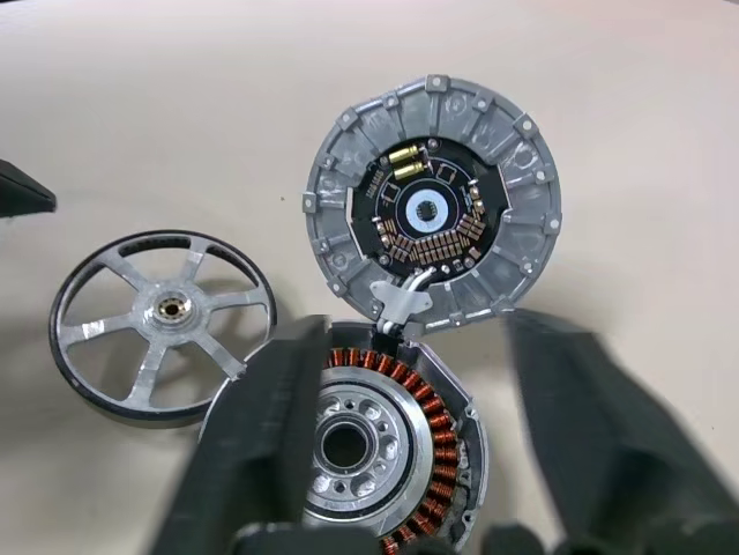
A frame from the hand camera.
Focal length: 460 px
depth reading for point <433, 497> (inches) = 5.8
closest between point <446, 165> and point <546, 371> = point <546, 371>
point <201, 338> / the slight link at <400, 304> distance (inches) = 3.1
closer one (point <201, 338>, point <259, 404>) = point <259, 404>
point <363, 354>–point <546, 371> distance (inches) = 3.9
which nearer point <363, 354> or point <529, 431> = point <529, 431>
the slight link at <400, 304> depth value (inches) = 6.8
